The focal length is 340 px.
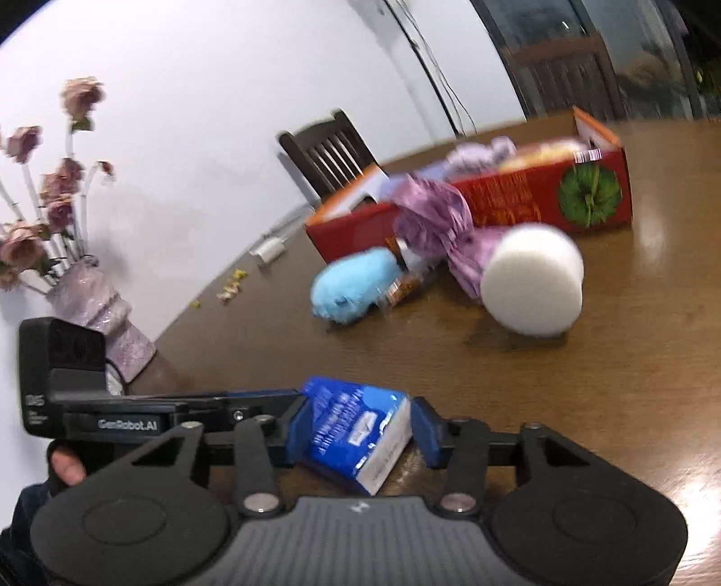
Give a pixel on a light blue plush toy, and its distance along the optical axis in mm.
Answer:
(354,282), 286 mm

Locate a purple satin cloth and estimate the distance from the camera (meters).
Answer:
(446, 221), 0.258 meters

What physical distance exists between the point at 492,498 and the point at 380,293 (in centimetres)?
19.6

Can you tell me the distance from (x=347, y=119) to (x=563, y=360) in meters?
1.27

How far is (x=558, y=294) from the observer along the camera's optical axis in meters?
0.16

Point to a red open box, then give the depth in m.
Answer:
(541, 199), 0.229 m

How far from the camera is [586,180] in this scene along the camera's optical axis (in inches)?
7.80

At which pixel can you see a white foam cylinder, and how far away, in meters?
[534,280], 0.160 meters

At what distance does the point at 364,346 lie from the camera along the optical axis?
26.7cm

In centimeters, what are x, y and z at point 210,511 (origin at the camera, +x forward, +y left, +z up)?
(5.1, 2.8, -3.4)

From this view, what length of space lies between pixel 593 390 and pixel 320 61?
150.4cm

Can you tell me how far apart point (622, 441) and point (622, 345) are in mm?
61

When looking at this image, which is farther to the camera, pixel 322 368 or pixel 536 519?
pixel 322 368

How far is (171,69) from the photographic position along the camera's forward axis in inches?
24.23

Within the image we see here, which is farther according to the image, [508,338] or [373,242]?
[373,242]

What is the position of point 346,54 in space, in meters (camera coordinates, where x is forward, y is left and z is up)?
(1.213, 0.071, 1.295)

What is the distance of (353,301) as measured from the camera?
0.935 feet

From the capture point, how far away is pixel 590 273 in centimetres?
20.1

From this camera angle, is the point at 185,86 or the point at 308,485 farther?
the point at 185,86

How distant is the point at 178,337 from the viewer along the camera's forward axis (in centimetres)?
56.2

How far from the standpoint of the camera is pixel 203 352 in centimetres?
43.6
